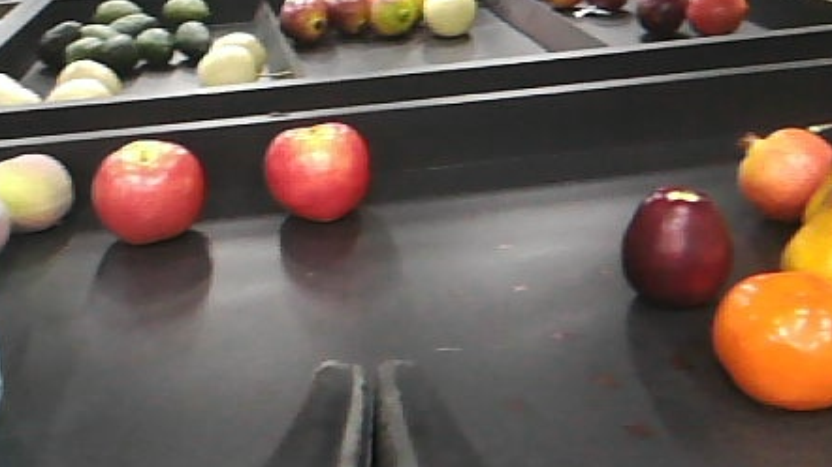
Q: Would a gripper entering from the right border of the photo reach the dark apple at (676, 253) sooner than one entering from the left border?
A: yes
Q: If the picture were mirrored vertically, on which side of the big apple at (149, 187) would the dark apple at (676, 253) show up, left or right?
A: right
